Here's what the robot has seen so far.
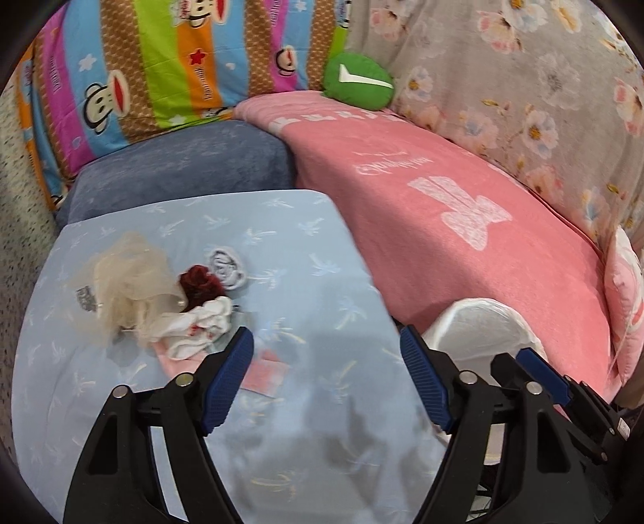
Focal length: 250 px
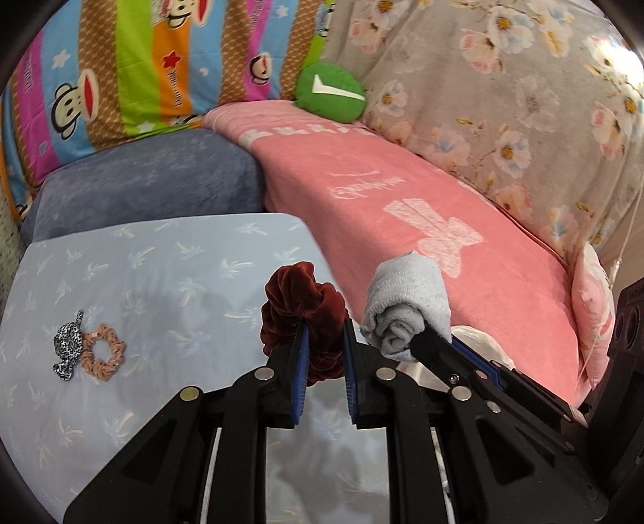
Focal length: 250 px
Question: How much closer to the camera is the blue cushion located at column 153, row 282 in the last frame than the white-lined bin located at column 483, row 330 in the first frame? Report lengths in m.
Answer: 0.068 meters

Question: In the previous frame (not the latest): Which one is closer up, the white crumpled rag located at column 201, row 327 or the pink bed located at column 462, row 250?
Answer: the white crumpled rag

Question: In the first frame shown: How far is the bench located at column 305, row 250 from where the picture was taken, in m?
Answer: approx. 0.380 meters

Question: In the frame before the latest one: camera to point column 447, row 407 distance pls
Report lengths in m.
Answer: approx. 0.066 meters

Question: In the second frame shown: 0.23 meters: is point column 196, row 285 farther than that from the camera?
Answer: yes

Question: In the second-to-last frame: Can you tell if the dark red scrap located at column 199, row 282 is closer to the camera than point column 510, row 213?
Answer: yes

